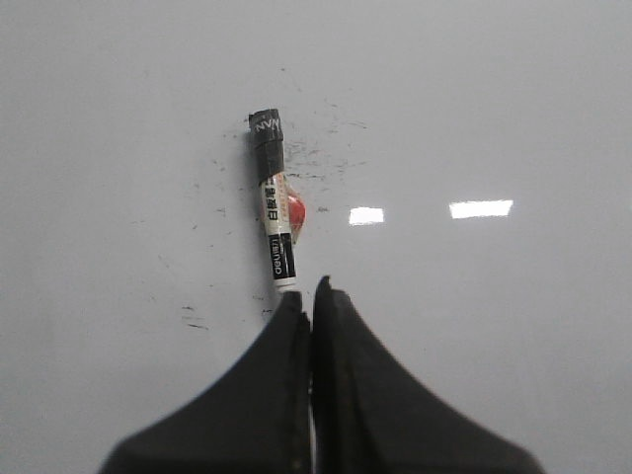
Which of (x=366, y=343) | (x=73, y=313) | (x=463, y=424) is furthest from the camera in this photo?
(x=73, y=313)

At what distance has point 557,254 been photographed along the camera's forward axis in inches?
12.81

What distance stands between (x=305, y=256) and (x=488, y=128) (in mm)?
152

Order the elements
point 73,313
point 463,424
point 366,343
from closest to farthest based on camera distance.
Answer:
1. point 463,424
2. point 366,343
3. point 73,313

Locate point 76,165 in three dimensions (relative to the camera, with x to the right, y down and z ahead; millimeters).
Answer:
(-161, -33, 327)

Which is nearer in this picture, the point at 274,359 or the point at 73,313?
the point at 274,359

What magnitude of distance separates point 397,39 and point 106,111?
205mm

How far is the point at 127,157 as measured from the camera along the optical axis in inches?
12.92

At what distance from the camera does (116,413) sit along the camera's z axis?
31.7cm

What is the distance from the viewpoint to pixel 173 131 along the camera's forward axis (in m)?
0.330

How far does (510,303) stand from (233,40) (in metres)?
0.258

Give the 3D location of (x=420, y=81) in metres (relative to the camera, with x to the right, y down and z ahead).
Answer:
(0.071, -0.092, 0.334)

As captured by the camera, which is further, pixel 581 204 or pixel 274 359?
pixel 581 204

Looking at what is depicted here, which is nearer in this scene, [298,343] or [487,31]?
[298,343]

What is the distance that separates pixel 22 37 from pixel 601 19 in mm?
399

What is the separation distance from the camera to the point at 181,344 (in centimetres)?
32.0

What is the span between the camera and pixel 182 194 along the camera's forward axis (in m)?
0.326

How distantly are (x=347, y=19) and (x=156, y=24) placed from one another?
0.131 metres

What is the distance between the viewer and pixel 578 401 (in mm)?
318

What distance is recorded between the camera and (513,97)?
334 millimetres

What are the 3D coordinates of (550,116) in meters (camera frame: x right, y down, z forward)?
(0.159, -0.068, 0.333)

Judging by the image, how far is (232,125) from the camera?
0.331m

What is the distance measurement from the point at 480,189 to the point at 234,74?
18.5cm
